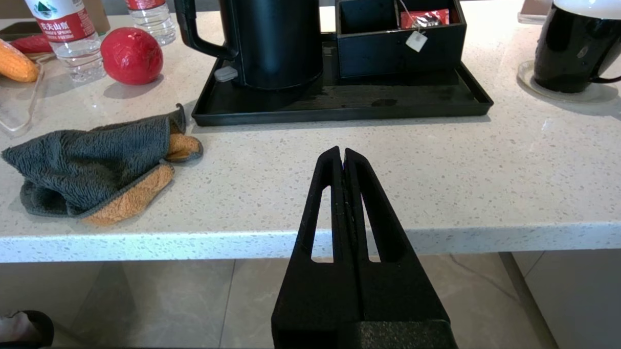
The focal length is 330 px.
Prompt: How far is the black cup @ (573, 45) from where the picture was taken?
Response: 39.1 cm.

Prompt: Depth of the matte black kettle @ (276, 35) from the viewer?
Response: 40.2 cm.

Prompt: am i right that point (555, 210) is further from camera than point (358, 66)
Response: Nope.

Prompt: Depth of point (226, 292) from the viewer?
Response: 117.9 cm.

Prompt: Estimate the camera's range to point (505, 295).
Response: 108.9 cm.

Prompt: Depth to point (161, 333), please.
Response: 109.0 cm.

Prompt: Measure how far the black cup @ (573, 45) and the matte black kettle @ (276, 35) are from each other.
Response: 35.5 cm.

